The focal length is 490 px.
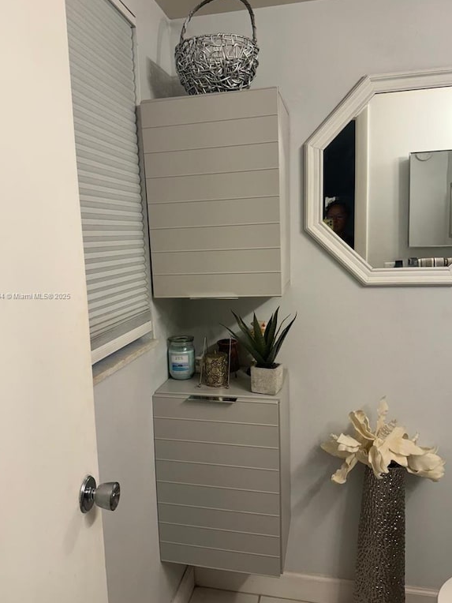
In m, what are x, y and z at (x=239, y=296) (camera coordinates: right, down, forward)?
(0.04, -0.01, 1.38)

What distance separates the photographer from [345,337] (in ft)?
5.38

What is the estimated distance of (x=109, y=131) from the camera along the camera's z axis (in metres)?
1.20

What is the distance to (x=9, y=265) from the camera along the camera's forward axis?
1.97 ft

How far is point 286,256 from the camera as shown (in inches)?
60.1

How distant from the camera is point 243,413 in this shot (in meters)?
1.44

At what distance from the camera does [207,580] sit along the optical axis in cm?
187

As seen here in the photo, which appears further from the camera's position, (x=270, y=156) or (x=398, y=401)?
(x=398, y=401)

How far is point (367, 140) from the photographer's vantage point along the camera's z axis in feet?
5.01

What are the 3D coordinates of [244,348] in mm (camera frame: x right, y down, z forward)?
(62, 162, 1686)

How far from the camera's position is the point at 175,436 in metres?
1.49

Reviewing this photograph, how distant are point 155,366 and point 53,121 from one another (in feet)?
3.00

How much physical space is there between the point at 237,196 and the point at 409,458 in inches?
38.9

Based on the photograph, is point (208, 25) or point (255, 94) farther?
point (208, 25)

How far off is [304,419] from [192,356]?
462 millimetres

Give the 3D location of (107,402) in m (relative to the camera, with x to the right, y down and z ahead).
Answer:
(-0.29, 0.25, 1.18)

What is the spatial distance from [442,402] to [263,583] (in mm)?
943

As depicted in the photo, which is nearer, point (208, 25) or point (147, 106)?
point (147, 106)

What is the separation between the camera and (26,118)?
0.64m

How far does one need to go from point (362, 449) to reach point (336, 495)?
0.29 meters

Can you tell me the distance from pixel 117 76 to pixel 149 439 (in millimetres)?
1017
